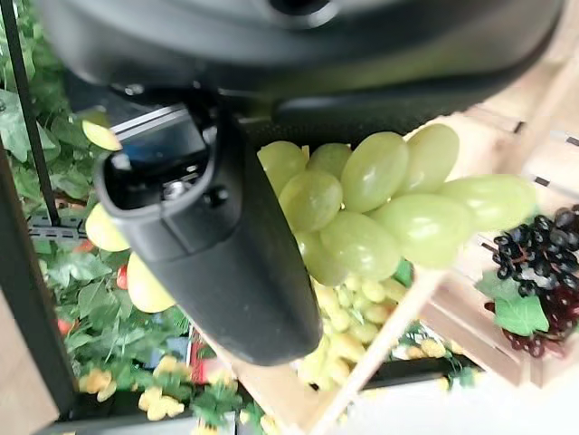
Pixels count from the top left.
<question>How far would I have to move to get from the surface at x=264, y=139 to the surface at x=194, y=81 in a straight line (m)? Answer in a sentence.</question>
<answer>The surface at x=264, y=139 and the surface at x=194, y=81 are 0.045 m apart.</answer>
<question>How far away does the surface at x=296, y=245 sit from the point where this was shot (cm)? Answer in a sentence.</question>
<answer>From the viewpoint of this photo, the surface at x=296, y=245 is 8.2 cm away.</answer>
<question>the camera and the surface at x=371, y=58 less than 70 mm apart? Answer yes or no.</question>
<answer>Yes</answer>
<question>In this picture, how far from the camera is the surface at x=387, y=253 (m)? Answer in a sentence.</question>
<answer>The surface at x=387, y=253 sits 0.096 m from the camera.</answer>
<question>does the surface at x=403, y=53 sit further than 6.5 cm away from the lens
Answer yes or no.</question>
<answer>No</answer>
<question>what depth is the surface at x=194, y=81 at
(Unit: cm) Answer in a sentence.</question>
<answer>The depth of the surface at x=194, y=81 is 4.9 cm.</answer>
